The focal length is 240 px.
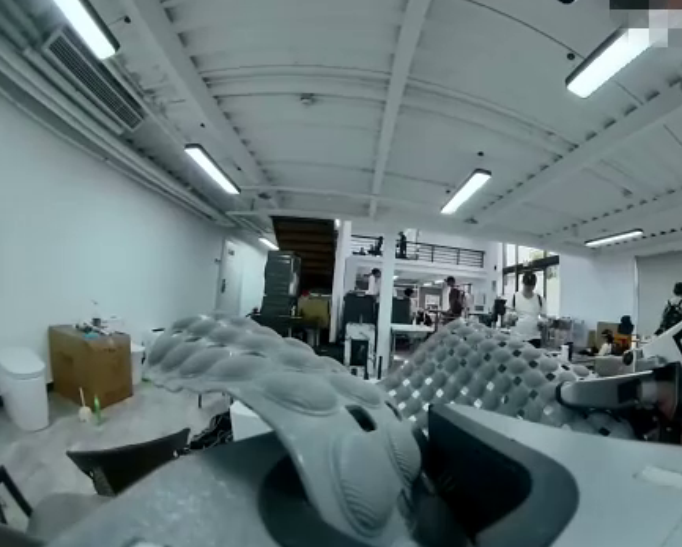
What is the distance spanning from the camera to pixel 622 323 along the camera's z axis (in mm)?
2653

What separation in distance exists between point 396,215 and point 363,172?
4.265ft

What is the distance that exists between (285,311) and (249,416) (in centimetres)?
323.2

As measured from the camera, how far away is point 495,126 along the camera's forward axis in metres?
1.649

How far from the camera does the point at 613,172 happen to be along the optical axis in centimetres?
141.0

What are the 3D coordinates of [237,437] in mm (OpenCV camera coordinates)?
(-590, 831, 1101)

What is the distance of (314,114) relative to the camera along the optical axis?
6.800ft

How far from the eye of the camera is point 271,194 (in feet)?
12.283

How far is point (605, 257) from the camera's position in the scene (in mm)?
3193

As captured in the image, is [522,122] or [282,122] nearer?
[522,122]

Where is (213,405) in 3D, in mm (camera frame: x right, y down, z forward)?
(-1387, 1319, 2250)

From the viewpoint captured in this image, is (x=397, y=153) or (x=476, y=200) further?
(x=476, y=200)

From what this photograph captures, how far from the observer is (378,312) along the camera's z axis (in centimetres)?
395.2

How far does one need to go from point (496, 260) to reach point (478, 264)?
503 millimetres

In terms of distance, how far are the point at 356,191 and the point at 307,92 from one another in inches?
73.64

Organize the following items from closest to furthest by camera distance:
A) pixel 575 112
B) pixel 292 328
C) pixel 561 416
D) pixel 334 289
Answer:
pixel 561 416
pixel 575 112
pixel 292 328
pixel 334 289

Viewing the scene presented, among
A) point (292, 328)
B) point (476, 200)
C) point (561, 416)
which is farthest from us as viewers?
point (292, 328)

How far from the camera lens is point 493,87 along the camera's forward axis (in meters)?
1.271

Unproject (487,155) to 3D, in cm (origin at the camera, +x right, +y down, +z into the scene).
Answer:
(148.1, -131.1, 206.6)

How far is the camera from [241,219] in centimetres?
481.5

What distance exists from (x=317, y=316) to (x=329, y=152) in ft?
8.241

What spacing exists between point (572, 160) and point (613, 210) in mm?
1902
